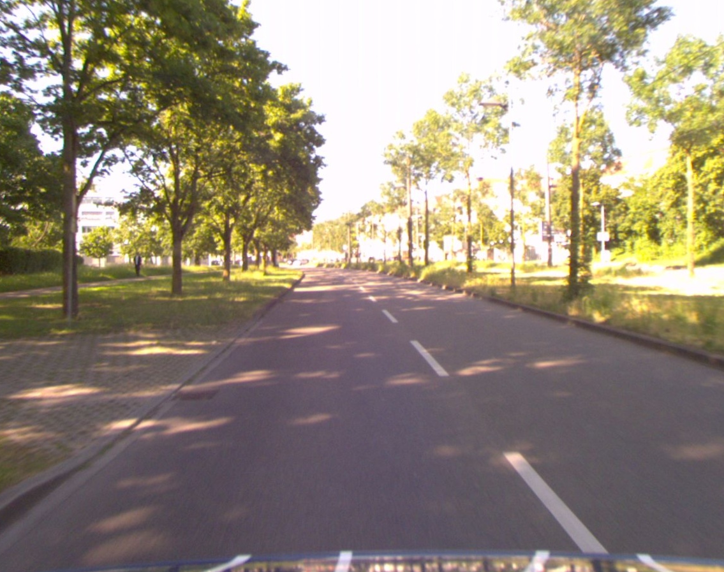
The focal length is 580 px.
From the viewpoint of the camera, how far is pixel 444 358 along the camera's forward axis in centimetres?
921

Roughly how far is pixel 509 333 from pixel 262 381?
5653 millimetres

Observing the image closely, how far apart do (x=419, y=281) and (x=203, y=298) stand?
1467cm

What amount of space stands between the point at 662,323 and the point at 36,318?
45.5 ft

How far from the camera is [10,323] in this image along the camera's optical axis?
13.2m

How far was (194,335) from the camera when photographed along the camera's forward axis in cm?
1220

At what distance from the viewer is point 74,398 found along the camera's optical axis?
23.6ft

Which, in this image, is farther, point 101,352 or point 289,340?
point 289,340

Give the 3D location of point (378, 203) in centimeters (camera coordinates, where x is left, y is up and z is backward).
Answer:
(-138, 779, -5406)

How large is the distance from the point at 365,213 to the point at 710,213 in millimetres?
33045

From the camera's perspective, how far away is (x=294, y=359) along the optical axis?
31.5ft

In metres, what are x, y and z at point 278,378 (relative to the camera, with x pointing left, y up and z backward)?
(1.21, -1.30, -8.26)

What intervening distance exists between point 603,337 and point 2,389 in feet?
30.5

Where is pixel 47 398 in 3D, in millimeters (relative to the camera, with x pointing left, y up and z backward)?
(3923, -1391, -7163)

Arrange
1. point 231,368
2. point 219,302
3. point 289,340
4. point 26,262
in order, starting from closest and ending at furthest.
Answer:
point 231,368 < point 289,340 < point 219,302 < point 26,262

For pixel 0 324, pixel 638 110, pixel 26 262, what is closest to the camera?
pixel 0 324

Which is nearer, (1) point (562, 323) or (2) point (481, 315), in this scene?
(1) point (562, 323)

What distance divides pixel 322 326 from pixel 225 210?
58.8 feet

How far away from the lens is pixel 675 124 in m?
24.5

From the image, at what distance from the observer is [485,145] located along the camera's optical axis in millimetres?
22029

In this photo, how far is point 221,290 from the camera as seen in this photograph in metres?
23.6

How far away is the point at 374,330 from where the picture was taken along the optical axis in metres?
12.9

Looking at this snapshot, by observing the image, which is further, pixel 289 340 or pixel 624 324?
pixel 289 340
